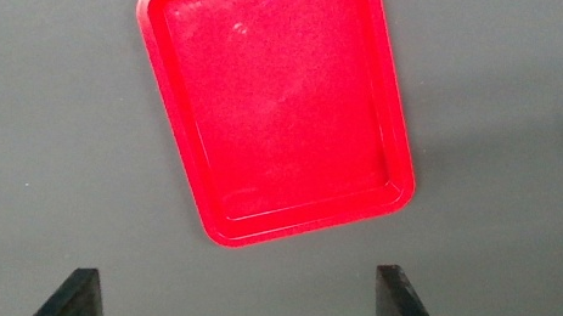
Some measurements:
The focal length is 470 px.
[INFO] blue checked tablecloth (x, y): no blue checked tablecloth visible
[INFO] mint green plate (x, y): can't see any mint green plate
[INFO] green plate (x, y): no green plate in this image
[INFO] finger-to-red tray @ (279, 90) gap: 16.2 inches
